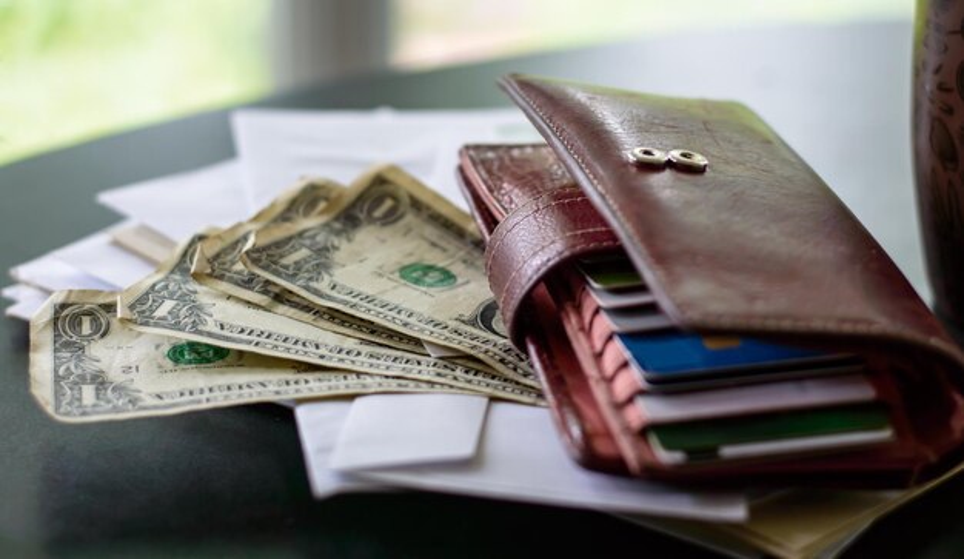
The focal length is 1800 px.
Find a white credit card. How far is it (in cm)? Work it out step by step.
Position in the image: (779, 445)
Edges: (656, 458), (890, 436)
Size in pixels = sqrt((890 - 656)**2 + (458 - 436)**2) = 235 px
Real size ~ 7.9 cm
Distance = focal length * real size / size in pixels = 1800 * 7.9 / 235 = 60.5 cm
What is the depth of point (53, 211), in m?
0.887
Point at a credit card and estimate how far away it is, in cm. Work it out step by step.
Position in the image: (770, 435)
Edges: (650, 444), (887, 422)
Size in pixels = sqrt((887 - 650)**2 + (444 - 422)**2) = 238 px
Real size ~ 8.0 cm
Distance = focal length * real size / size in pixels = 1800 * 8.0 / 238 = 60.5 cm
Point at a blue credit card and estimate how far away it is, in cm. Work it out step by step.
Position in the image: (712, 356)
Edges: (625, 350), (847, 359)
Size in pixels = sqrt((847 - 625)**2 + (359 - 350)**2) = 222 px
Real size ~ 7.6 cm
Distance = focal length * real size / size in pixels = 1800 * 7.6 / 222 = 61.6 cm
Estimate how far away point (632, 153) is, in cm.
68.2
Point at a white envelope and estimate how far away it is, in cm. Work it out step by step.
Position in the image: (515, 471)
Edges: (302, 441), (746, 502)
Size in pixels = sqrt((746 - 302)**2 + (502 - 441)**2) = 448 px
Real size ~ 15.6 cm
Distance = focal length * real size / size in pixels = 1800 * 15.6 / 448 = 62.7 cm
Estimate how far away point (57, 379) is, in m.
0.675
